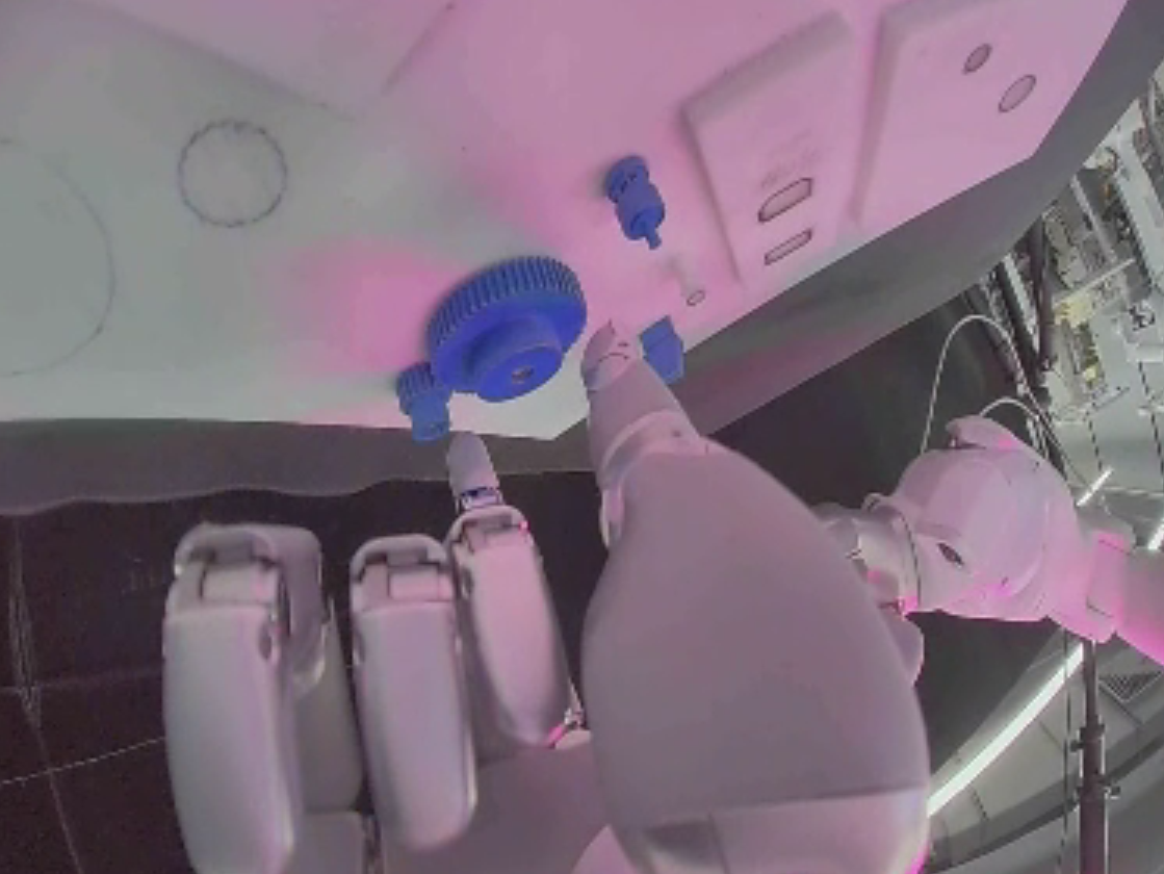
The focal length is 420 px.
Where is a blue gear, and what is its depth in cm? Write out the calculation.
Position in the image: (510, 326)
Edges: (434, 367), (582, 293)
Size in pixels = √((582 - 434)² + (367 - 293)²) = 165 px
True size ≈ 5.6 cm
Depth = focal length · true size / size in pixels = 420 · 5.6 / 165 = 14.3 cm
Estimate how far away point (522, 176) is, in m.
0.098
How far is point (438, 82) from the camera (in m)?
0.065
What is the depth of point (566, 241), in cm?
13.1
